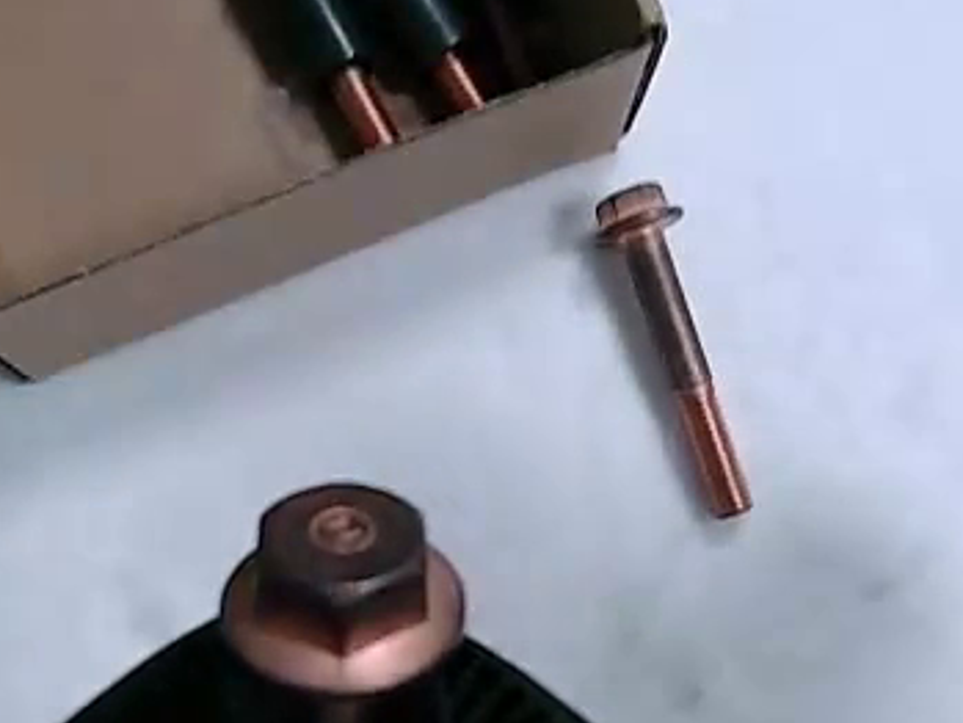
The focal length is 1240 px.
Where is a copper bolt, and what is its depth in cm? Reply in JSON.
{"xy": [674, 349], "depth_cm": 28.0}
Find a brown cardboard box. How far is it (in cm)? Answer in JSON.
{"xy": [70, 51], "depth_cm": 30.1}
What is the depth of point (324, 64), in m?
0.284
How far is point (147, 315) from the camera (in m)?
0.279
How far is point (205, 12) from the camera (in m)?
0.301
